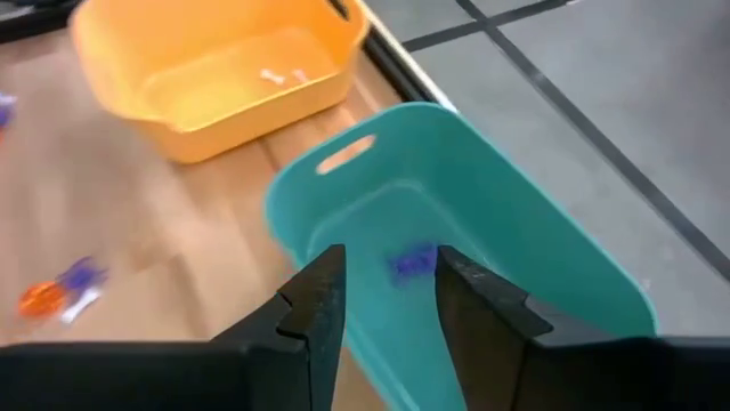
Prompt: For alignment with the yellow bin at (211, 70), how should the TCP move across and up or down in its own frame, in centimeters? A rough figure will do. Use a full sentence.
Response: To line the gripper up with the yellow bin at (211, 70) in its own frame, it should move 16 centimeters to the left and 5 centimeters up.

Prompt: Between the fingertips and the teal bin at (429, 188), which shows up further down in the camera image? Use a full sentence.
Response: In the camera image, the fingertips appear further down.

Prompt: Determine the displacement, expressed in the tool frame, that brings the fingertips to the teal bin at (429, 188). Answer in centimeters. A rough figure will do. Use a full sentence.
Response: The TCP reaches the teal bin at (429, 188) after a tool-frame translation of 4 centimeters to the right, 4 centimeters down and 19 centimeters forward.

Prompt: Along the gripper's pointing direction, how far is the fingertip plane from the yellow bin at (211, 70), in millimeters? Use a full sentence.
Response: For the fingertips to be even with the yellow bin at (211, 70), the arm must advance 283 millimeters.

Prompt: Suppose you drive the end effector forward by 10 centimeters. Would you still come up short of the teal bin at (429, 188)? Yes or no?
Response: yes

